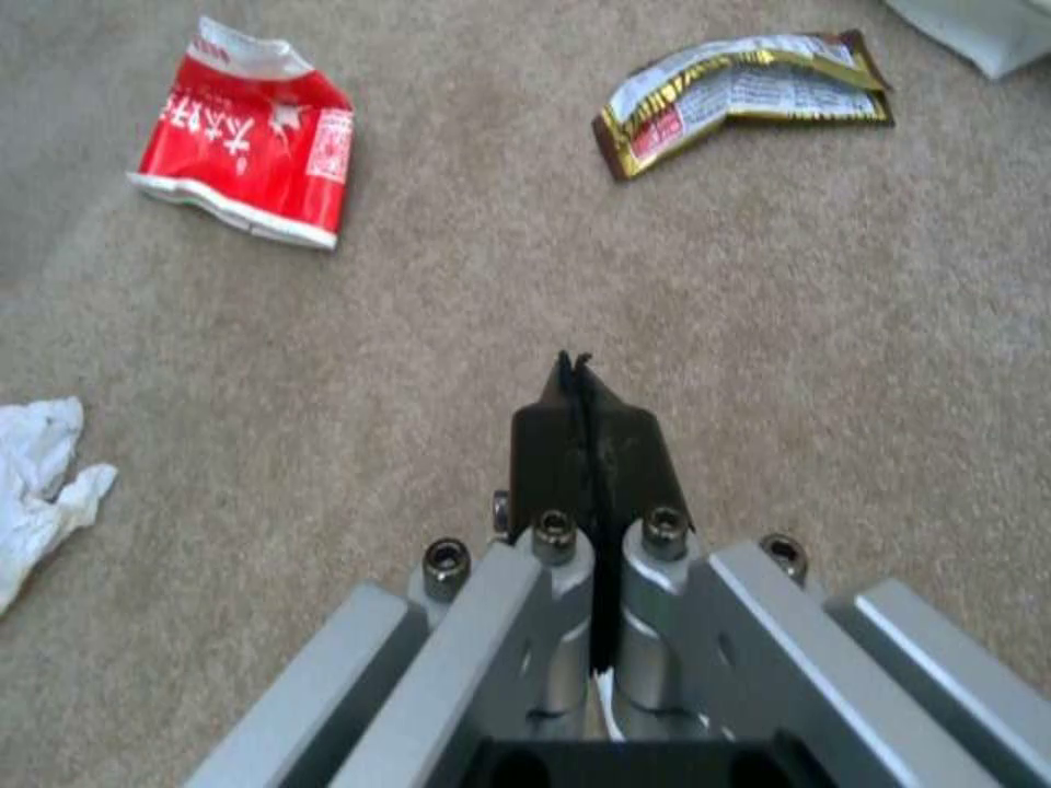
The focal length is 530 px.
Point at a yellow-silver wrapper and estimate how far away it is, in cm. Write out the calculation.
Location: (745, 93)
Opposite edges: (593, 126), (875, 66)
Span in pixels = sqrt((875 - 593)^2 + (126 - 66)^2) = 288 px
Physical span: about 19.0 cm
Distance from the camera = focal length * physical span / span in pixels = 530 * 19.0 / 288 = 35.0 cm
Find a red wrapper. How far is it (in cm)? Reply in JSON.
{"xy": [252, 142], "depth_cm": 34.6}
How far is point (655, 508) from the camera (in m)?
0.097
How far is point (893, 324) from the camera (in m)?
0.287
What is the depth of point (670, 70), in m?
0.340
